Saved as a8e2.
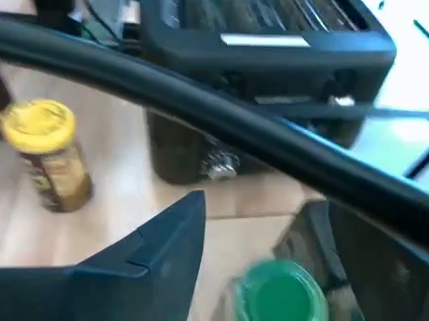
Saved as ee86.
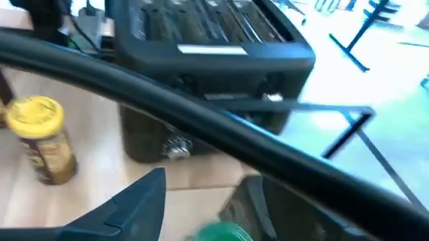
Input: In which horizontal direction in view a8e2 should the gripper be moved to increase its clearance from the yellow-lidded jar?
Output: Right.
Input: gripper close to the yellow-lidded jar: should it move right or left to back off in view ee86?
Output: Right.
